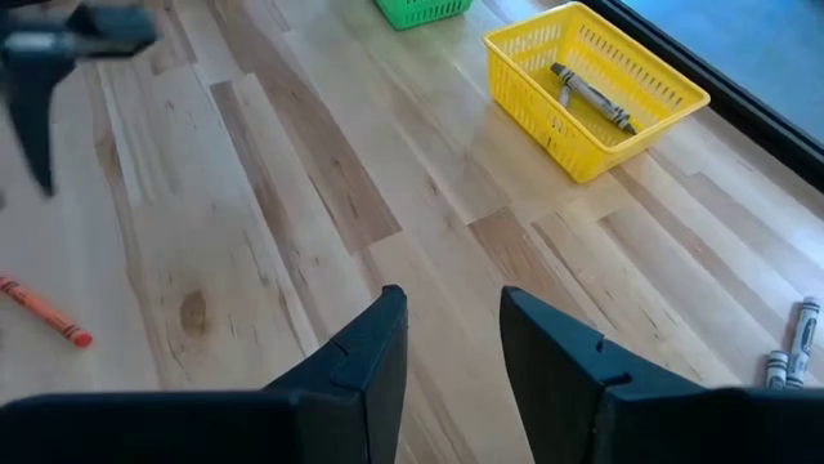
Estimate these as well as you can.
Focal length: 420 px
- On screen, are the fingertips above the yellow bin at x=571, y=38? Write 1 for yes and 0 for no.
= 0
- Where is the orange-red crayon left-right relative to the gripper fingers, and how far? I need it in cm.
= left by 27
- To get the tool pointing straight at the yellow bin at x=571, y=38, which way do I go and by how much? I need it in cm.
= right by 13, up by 9
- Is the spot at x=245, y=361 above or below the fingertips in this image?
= below
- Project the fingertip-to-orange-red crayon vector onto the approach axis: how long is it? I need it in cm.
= 14
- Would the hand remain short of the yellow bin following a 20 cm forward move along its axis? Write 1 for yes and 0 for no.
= 1
